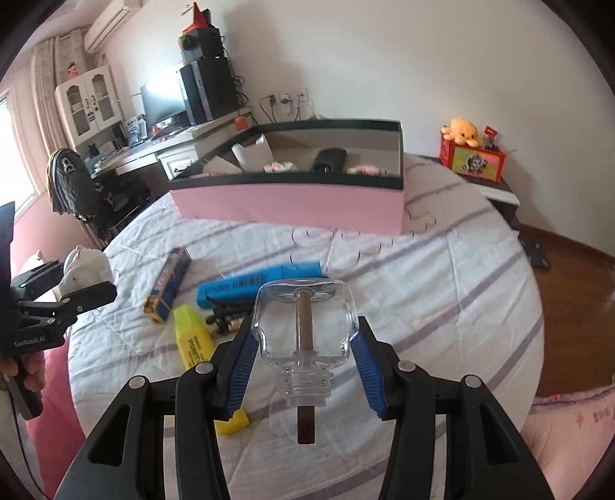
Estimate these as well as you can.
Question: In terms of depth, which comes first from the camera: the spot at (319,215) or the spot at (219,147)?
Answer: The spot at (319,215)

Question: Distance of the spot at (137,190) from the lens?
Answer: 1.528 m

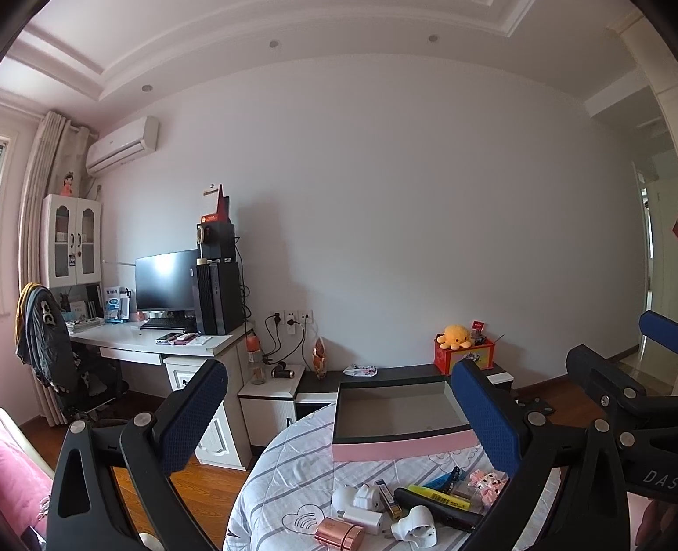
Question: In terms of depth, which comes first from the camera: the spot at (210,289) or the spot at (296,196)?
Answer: The spot at (210,289)

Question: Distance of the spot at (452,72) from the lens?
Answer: 1.493 m

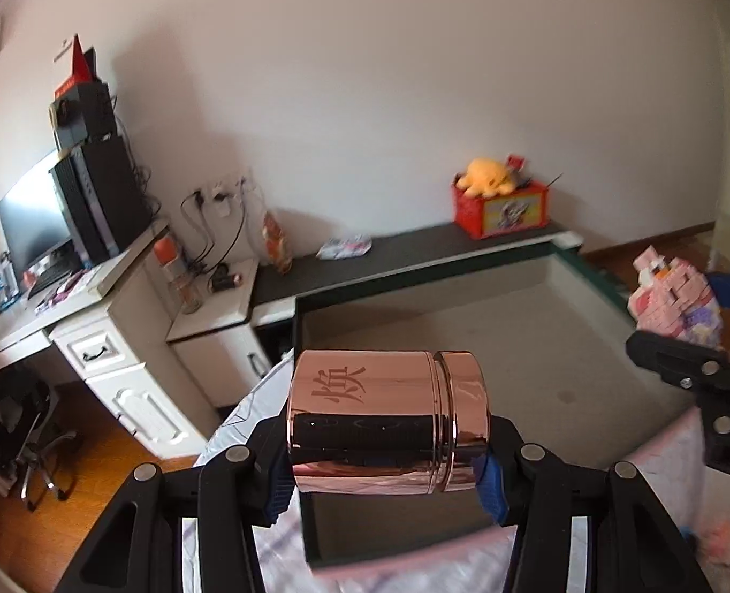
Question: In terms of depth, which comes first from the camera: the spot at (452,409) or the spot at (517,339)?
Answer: The spot at (452,409)

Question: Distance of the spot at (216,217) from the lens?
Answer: 1.121 m

